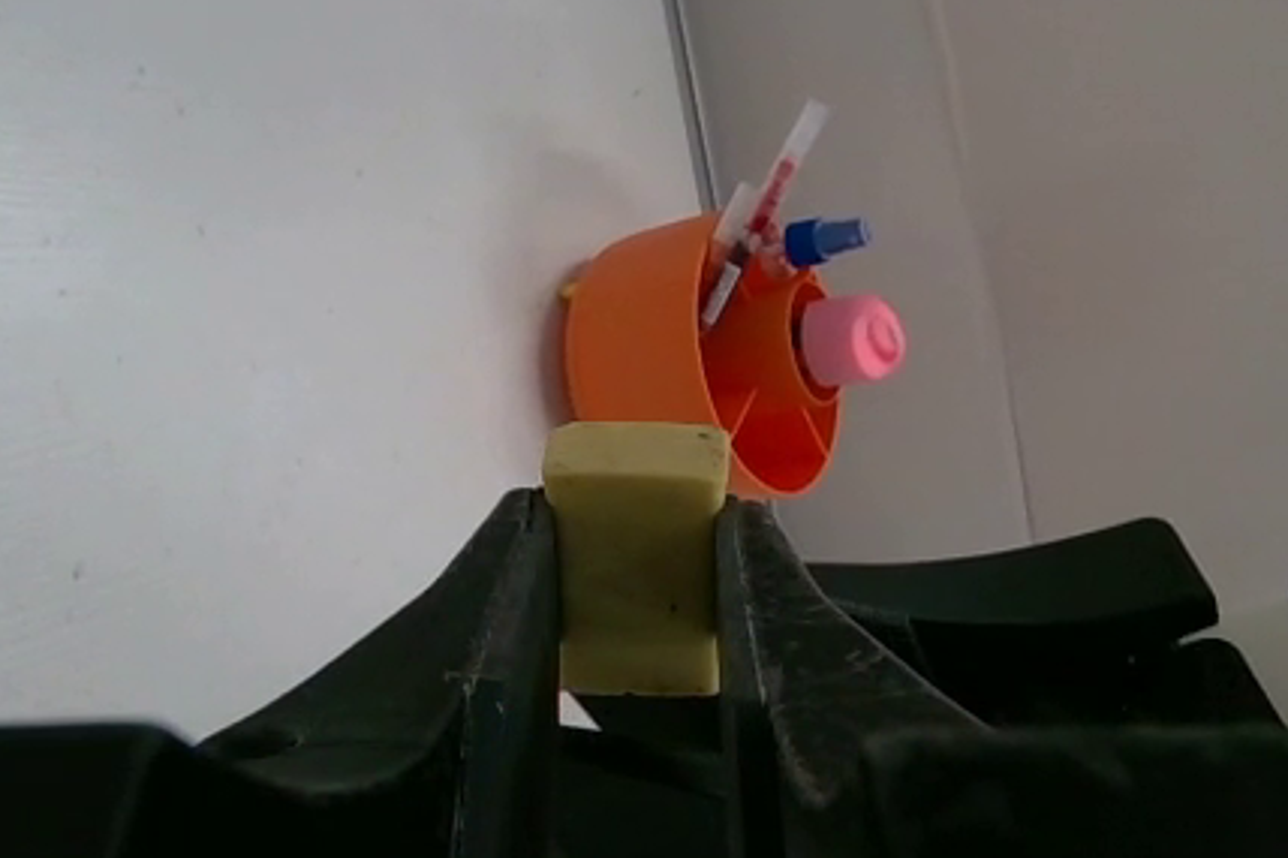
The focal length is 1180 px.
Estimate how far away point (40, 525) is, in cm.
36.2
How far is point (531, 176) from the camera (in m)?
0.597
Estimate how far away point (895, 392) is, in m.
0.791
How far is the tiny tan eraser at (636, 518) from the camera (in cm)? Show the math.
True span ≈ 3.3 cm
Edges: (636, 422), (636, 690)
Span in the image = 690 − 422 = 268 px
Distance from the camera = focal length × true span ÷ span in the image = 1180 × 3.3 ÷ 268 = 14.5 cm
